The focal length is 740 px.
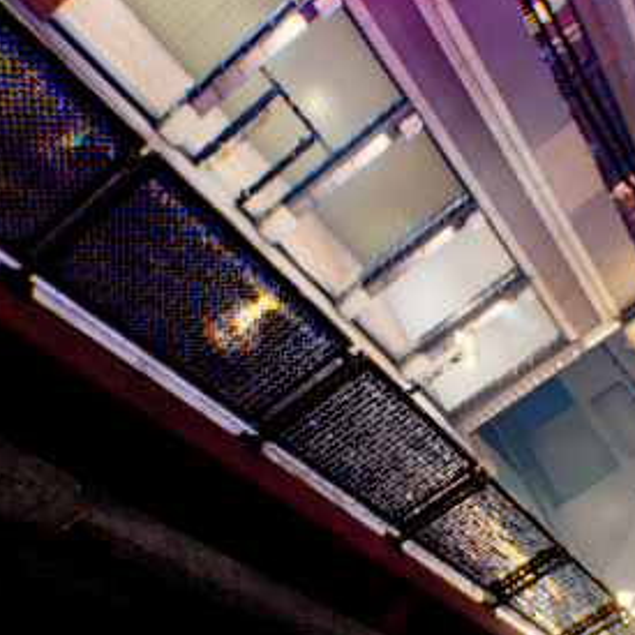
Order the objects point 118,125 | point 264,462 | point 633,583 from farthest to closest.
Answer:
point 633,583 → point 264,462 → point 118,125

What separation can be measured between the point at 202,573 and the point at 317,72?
19.1m

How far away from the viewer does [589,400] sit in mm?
31071

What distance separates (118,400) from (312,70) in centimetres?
1911

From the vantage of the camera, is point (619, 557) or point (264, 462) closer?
point (264, 462)

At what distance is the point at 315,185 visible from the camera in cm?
1663

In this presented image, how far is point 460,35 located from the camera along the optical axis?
15101 mm

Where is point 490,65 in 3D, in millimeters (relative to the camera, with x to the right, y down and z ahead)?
(3579, -4953, 15543)

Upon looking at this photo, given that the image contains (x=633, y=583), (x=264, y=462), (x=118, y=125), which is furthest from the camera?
(x=633, y=583)

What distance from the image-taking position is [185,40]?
21.7 metres

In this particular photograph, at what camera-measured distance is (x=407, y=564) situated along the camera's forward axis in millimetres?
7614

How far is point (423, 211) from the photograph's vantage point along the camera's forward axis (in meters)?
26.1

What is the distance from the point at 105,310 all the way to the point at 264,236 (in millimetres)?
11339

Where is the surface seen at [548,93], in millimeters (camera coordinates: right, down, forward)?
(4977, -4644, 16116)

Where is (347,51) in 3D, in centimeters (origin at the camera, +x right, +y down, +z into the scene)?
(102, -740, 2269)

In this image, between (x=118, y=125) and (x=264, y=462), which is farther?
(x=264, y=462)

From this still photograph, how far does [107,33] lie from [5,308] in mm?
14054

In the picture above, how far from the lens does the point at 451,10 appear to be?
14.8m

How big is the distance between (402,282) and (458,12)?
1302cm

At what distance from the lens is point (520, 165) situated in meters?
17.0

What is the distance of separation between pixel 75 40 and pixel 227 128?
7.81 metres

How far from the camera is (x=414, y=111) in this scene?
16.0 meters
